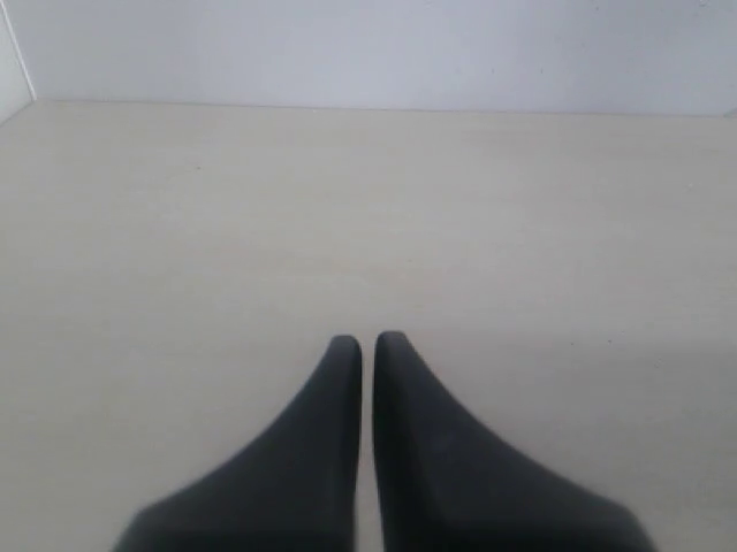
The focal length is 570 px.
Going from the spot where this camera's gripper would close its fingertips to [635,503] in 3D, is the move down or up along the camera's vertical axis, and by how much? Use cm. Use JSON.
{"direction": "down", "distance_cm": 9.0}

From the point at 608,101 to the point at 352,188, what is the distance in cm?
33.6

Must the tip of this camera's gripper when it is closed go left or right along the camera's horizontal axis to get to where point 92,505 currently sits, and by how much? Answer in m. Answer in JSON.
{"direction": "left", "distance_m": 0.133}

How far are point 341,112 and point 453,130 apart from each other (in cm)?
13.6

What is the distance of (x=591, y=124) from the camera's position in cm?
63.6

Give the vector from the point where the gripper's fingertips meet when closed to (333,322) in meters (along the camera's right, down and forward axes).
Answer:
(-0.024, 0.016, 0.257)

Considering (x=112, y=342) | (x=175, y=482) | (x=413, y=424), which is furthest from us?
(x=112, y=342)

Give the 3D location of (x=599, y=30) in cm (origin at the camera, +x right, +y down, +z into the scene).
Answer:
(24.6, -23.2, 60.4)

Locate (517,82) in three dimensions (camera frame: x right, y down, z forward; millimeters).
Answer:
(171, -190, 644)

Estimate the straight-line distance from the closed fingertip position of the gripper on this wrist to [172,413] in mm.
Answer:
235

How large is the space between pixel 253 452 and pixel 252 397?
0.267 metres

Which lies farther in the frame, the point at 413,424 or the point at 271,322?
the point at 271,322

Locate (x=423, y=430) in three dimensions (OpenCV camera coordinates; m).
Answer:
(0.008, 0.025, 0.077)

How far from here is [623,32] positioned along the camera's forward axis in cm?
60.4

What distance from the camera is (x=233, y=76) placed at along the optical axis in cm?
65.9

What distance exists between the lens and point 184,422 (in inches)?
12.35

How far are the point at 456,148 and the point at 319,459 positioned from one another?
54.5 centimetres

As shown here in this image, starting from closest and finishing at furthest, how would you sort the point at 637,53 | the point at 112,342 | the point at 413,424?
the point at 413,424 < the point at 112,342 < the point at 637,53

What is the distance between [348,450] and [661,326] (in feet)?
1.173

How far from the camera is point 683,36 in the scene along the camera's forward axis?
23.69 inches

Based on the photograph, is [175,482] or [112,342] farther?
[112,342]

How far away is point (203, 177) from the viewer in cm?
54.0

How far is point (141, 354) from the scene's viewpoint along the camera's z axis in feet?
1.164

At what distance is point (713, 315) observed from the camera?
1.251ft

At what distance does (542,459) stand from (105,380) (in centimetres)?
25.1

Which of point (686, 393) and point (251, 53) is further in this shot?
point (251, 53)

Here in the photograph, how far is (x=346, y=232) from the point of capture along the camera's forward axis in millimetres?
463
